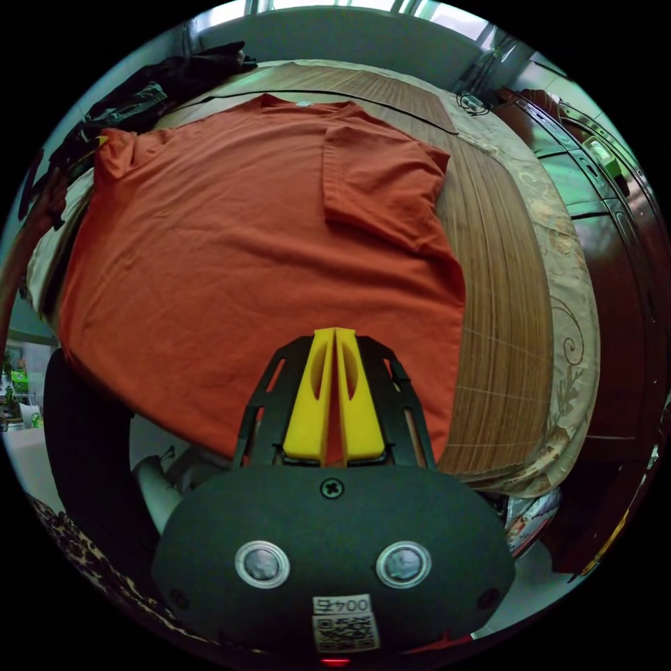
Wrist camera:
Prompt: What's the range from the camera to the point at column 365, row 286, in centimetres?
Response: It's about 18.2 centimetres away.

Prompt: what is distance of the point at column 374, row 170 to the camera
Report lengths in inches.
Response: The depth is 7.9 inches.

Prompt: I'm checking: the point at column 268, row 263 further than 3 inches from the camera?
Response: Yes.

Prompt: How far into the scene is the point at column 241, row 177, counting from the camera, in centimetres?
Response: The camera is 18.4 centimetres from the point at column 241, row 177.

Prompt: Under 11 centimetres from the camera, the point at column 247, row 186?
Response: No.

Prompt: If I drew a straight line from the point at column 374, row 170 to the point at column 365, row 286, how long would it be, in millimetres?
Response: Straight line: 179 millimetres.

